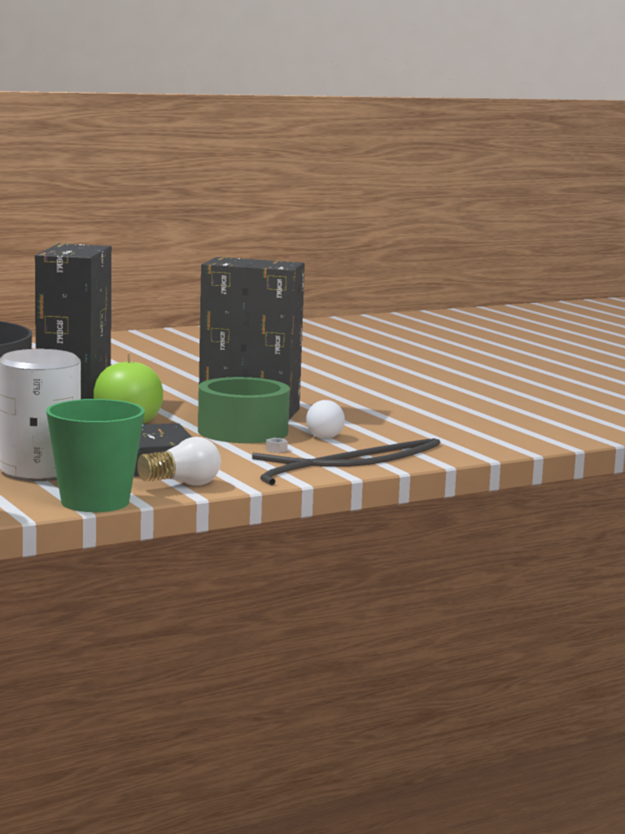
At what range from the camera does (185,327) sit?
219.6 cm

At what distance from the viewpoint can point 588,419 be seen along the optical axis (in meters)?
1.745

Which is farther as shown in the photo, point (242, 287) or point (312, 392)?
point (312, 392)

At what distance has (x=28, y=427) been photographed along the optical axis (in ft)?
4.646

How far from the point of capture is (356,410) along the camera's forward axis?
1746 mm

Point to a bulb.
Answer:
(182, 463)

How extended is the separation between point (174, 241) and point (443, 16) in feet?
6.039

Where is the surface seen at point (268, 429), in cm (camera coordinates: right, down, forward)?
(-4.4, 1.3, 159.6)

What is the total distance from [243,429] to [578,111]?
1.127m

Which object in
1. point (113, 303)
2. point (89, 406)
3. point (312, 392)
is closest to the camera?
point (89, 406)

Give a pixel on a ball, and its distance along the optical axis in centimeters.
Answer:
[325, 419], 159.9 centimeters

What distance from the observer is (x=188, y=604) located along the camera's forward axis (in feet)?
7.580

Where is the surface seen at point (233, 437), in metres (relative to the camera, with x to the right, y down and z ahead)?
(-0.081, 0.021, 1.590)

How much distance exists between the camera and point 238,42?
413.7cm

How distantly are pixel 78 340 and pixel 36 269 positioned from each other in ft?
0.282

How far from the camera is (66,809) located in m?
2.283

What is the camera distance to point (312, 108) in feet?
7.316

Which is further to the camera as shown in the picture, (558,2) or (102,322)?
(558,2)

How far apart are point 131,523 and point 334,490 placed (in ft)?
0.674
